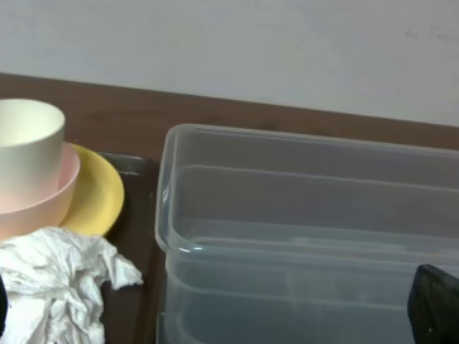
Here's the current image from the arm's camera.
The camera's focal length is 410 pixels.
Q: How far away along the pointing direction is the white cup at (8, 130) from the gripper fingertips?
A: 0.222 m
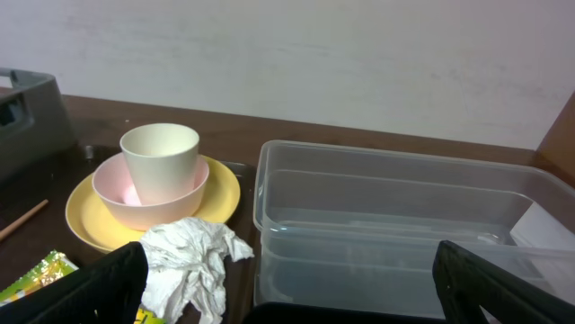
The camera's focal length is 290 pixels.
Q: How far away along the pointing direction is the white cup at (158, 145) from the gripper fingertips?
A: 0.227 m
